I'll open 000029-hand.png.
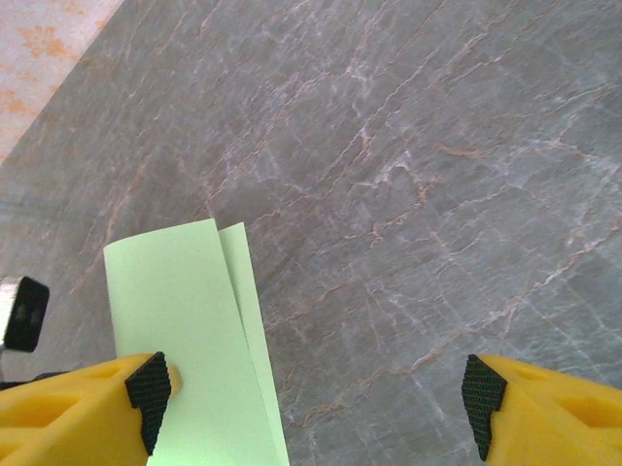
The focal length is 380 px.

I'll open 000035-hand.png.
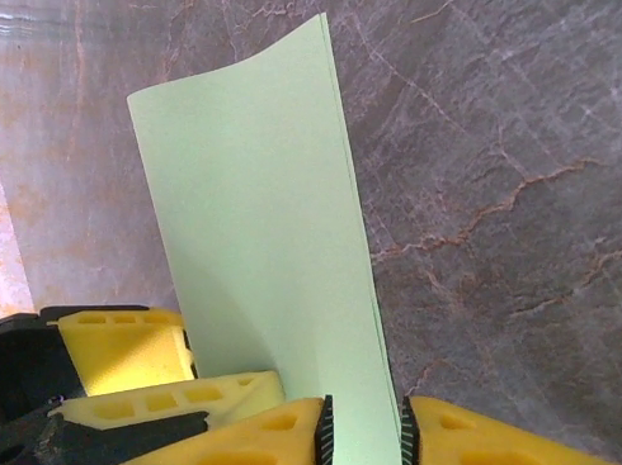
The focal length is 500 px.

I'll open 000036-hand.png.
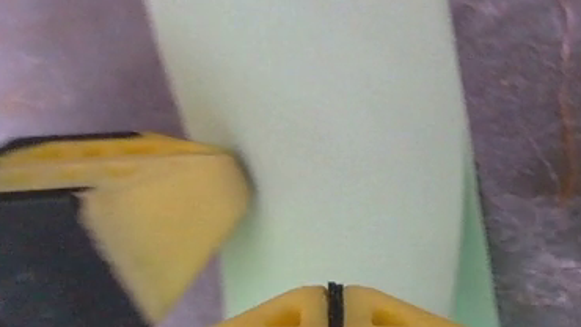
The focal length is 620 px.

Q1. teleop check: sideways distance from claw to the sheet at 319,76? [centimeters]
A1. 0.5 cm to the left

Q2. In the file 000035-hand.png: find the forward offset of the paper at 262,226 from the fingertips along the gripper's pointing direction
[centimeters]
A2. 7.2 cm

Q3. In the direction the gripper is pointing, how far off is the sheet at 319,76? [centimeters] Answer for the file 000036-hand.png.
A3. 4.8 cm

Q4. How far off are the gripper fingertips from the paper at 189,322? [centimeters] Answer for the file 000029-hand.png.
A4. 16.3 cm

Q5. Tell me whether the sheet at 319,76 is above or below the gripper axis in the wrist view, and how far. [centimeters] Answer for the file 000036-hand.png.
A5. 1.8 cm up

